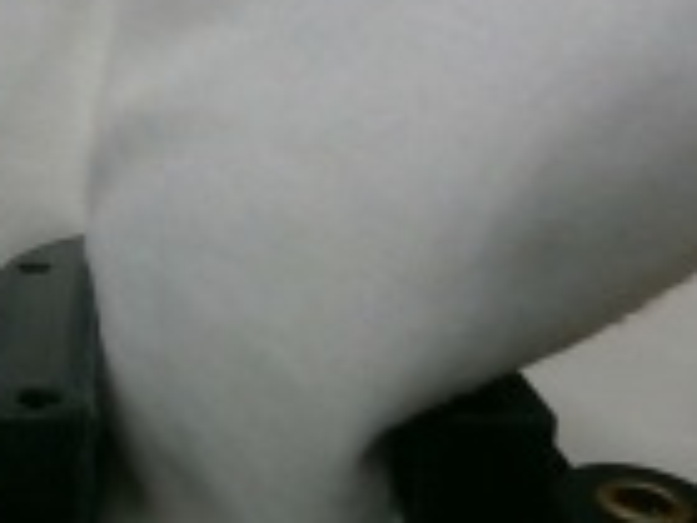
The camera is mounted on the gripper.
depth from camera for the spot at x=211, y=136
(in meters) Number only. 0.082
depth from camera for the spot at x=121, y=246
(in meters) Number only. 0.085
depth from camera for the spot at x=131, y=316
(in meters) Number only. 0.084
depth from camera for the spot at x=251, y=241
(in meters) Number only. 0.078
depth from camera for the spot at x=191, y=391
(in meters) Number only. 0.080
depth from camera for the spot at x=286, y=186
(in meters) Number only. 0.077
